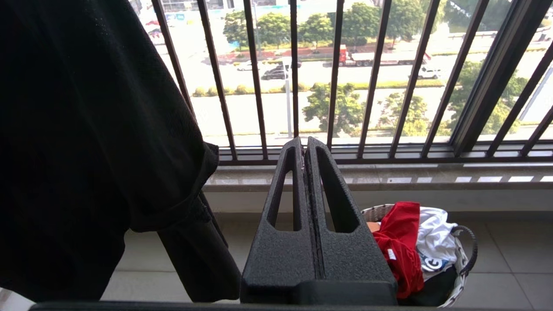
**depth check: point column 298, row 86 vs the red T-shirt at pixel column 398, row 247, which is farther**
point column 298, row 86

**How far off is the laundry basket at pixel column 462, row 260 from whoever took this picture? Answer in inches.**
around 31.4 in

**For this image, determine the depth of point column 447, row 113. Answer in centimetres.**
around 105.5 cm

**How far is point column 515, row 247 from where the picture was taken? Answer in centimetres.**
around 114.6 cm

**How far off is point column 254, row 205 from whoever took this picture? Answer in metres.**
around 1.238 m

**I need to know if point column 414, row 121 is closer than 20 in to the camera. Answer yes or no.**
no

